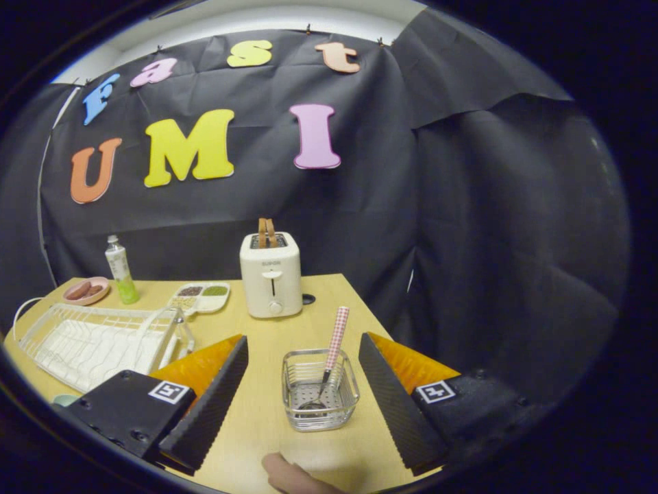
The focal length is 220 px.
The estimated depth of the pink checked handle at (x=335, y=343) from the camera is 20.3 cm.
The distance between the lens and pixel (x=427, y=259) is 81.9 cm.
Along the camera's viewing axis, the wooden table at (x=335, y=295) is 59.1 cm out.
